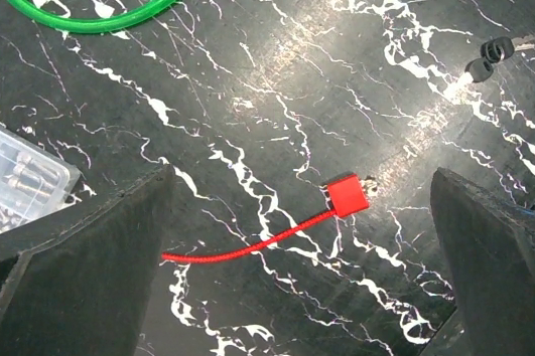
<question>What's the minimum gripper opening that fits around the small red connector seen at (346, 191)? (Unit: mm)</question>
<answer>Around 32 mm, I'd say.</answer>
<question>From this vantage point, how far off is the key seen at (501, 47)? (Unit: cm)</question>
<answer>Estimated at 42.4 cm.</answer>
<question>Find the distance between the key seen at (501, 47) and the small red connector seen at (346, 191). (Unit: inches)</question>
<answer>It comes to 8.2 in.</answer>
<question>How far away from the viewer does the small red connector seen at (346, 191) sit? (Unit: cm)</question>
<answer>Depth: 40.4 cm.</answer>
